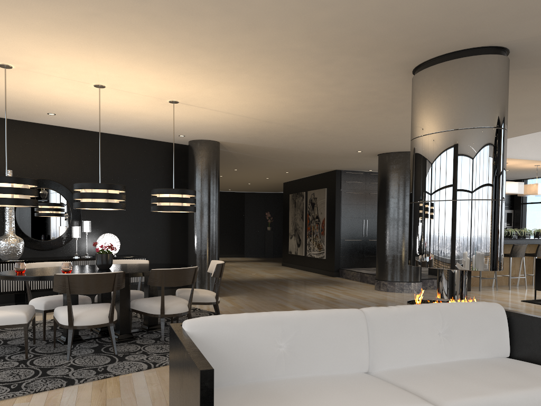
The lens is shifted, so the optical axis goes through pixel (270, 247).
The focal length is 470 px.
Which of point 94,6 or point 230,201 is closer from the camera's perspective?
point 94,6

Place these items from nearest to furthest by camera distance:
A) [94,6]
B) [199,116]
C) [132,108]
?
[94,6], [132,108], [199,116]

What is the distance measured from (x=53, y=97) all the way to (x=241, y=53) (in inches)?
106

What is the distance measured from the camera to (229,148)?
28.9ft

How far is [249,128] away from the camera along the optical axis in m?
7.04

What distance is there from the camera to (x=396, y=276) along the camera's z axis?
912cm

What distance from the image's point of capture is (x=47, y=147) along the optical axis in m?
6.93

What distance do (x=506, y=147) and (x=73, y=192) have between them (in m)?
6.00

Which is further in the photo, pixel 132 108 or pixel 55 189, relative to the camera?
pixel 55 189

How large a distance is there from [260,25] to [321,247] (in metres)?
9.35

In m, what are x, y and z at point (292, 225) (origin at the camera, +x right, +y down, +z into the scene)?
(0.68, -0.69, 14.51)

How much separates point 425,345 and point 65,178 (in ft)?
20.5

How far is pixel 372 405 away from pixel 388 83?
381 cm

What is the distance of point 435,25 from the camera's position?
3431 mm

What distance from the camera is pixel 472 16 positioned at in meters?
3.29

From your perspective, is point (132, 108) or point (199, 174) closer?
point (132, 108)

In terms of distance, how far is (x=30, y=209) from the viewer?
679 centimetres

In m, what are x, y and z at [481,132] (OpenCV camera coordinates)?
(1.74, -0.95, 3.85)

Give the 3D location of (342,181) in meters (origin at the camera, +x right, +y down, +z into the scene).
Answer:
(1.82, -1.69, 11.86)

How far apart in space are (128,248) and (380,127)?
4.48 meters

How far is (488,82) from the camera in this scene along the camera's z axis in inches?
150

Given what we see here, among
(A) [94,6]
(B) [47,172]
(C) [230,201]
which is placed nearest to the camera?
(A) [94,6]

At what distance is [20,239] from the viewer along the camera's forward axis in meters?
6.29
